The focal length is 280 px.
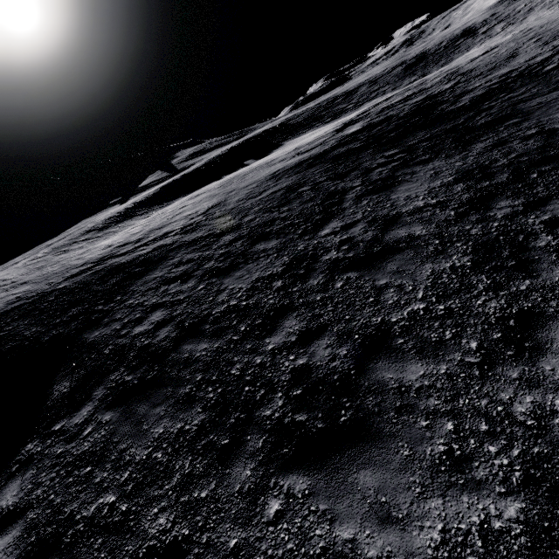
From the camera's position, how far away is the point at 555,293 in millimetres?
4352

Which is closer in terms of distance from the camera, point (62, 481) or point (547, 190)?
point (62, 481)

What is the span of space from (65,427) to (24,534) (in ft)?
5.86

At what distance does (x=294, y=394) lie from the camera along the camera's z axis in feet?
14.7

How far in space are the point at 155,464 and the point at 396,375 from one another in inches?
157

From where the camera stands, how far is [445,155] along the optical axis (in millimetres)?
9703

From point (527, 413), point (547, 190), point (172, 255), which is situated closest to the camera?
point (527, 413)

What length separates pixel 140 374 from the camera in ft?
20.0

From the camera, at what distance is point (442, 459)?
321 centimetres

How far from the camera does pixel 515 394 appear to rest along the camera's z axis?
3459mm

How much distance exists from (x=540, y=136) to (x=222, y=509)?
12.3 metres

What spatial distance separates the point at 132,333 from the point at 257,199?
26.6ft

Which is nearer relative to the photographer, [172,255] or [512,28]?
[172,255]

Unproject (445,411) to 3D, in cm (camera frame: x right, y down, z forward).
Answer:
(212, 169, 357)

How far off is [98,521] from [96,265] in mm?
11377

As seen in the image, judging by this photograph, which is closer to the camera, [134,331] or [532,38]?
[134,331]

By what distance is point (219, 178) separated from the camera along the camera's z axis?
2816 centimetres

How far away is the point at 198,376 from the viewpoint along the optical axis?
18.0 feet

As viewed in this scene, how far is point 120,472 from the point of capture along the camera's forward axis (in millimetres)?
4492

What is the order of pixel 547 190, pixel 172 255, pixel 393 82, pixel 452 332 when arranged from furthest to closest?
pixel 393 82 > pixel 172 255 > pixel 547 190 > pixel 452 332

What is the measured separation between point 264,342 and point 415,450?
3.04 m

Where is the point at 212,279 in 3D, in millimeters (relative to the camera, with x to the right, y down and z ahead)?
(-2004, -13, 8383)

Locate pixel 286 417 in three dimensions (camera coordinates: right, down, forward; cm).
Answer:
(10, 210, 423)
